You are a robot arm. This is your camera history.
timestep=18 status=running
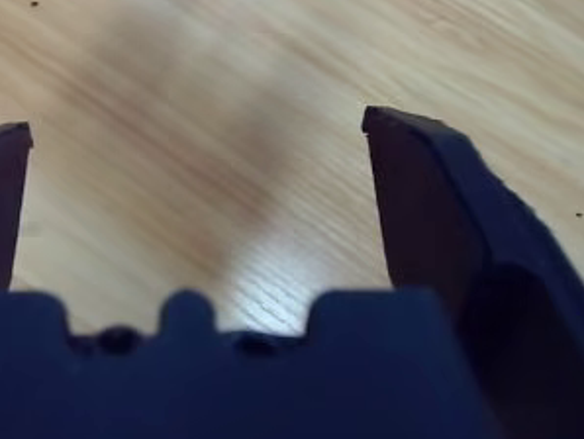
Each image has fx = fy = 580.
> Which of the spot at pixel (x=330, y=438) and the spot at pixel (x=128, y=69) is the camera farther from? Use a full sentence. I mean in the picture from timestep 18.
Between the spot at pixel (x=330, y=438) and the spot at pixel (x=128, y=69), the more distant from the lens is the spot at pixel (x=128, y=69).
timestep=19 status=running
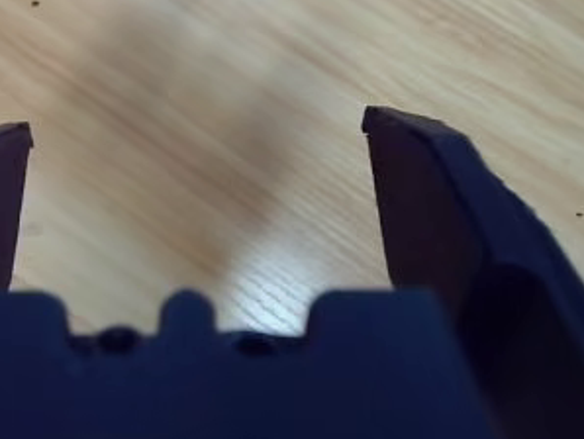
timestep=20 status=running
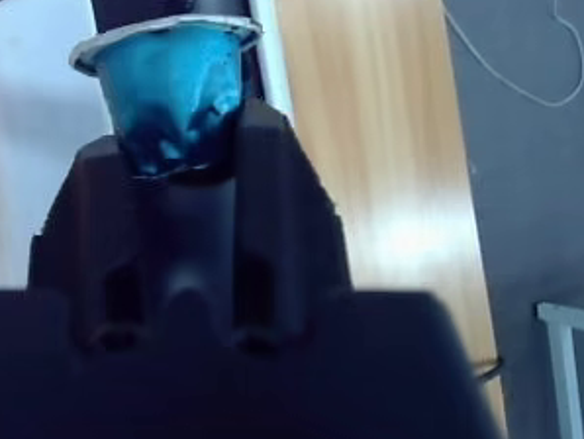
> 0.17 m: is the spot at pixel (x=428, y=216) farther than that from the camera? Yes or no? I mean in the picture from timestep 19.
No
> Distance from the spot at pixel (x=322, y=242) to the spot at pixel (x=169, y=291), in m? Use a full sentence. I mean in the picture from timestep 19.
As the crow flies, the spot at pixel (x=169, y=291) to the spot at pixel (x=322, y=242) is 0.063 m.
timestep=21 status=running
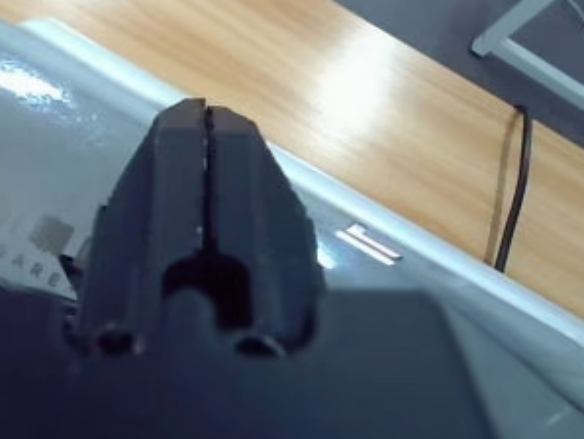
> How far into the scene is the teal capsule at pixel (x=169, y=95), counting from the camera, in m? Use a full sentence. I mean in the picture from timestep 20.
From the lens, the teal capsule at pixel (x=169, y=95) is about 0.098 m away.
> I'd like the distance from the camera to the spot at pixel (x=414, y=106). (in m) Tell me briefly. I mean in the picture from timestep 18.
The depth of the spot at pixel (x=414, y=106) is 0.239 m.
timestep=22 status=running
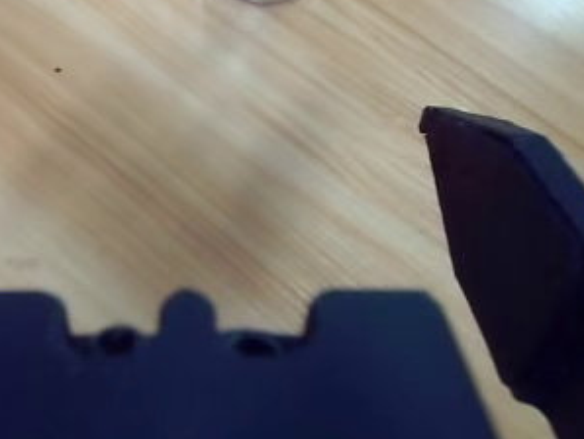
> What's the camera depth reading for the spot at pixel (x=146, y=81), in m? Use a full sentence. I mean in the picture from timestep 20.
From where the picture was taken, the spot at pixel (x=146, y=81) is about 0.098 m away.
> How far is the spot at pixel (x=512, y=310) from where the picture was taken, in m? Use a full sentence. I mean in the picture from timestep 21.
The spot at pixel (x=512, y=310) appears at a camera distance of 0.130 m.
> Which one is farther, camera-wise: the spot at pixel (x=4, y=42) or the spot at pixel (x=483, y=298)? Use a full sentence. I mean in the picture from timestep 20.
Between the spot at pixel (x=483, y=298) and the spot at pixel (x=4, y=42), the one that lies farther from the camera is the spot at pixel (x=483, y=298).
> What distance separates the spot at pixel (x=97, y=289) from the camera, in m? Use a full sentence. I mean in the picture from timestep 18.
By my estimate, the spot at pixel (x=97, y=289) is 0.222 m from the camera.
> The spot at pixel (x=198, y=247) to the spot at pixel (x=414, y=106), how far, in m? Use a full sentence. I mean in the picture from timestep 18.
distance from the spot at pixel (x=198, y=247) to the spot at pixel (x=414, y=106) is roughly 0.102 m
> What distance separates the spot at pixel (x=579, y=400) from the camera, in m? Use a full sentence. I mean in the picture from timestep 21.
The spot at pixel (x=579, y=400) lies at roughly 0.133 m from the camera.
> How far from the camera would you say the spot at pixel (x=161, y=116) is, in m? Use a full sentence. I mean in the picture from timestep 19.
The distance between the lens and the spot at pixel (x=161, y=116) is 0.224 m.
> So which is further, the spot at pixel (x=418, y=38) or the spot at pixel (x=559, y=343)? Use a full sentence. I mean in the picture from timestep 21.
Between the spot at pixel (x=418, y=38) and the spot at pixel (x=559, y=343), the one lying at greater depth is the spot at pixel (x=418, y=38).
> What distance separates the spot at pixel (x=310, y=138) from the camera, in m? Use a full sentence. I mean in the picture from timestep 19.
The depth at the spot at pixel (x=310, y=138) is 0.233 m.
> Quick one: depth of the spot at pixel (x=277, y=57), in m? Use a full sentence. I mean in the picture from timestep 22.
The spot at pixel (x=277, y=57) is at a depth of 0.279 m.
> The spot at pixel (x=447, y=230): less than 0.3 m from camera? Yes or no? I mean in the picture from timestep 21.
No
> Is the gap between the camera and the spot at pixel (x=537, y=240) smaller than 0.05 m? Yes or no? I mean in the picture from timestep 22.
No
